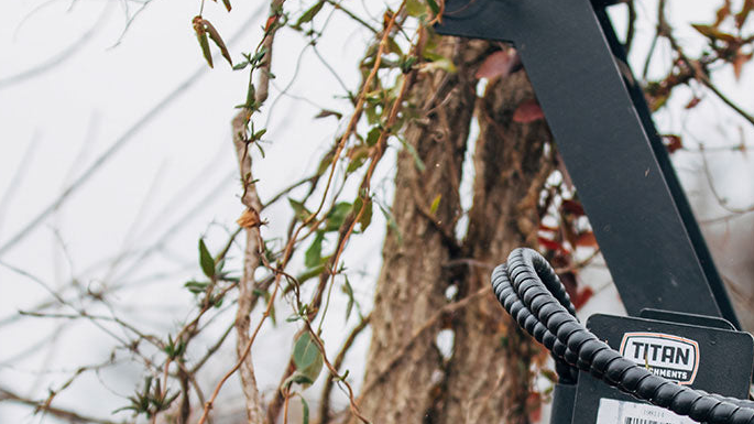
Which is nearest the camera out of the point at <443, 2> and the point at <710, 374>? the point at <710, 374>
At what distance from the camera does the titan logo @ <663, 355> appear, in metres? roughly 1.60 meters
Give me the range from the camera to the point at <612, 180>. (Unit: metres) roughly 1.82 meters
The point at <574, 133> closer than 3 meters to the lens? yes
How far is the titan logo @ <663, 355> located from the point at <710, 374>, in metres? roughly 0.05 meters
Now find how far the point at <574, 133> is from the point at <443, 2>. (Unit: metres) roughly 0.22 meters
